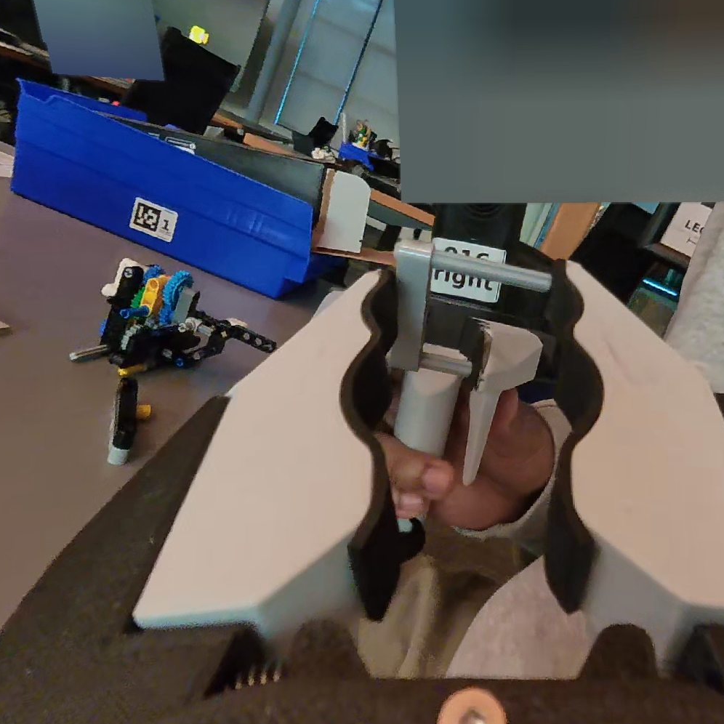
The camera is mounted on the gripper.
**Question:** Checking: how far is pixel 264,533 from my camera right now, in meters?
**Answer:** 0.076 m

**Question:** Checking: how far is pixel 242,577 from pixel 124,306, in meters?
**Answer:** 0.325 m

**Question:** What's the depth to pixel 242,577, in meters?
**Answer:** 0.072 m

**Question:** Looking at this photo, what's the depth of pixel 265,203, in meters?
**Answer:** 0.572 m

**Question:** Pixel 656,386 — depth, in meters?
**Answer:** 0.087 m

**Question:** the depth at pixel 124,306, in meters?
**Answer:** 0.370 m

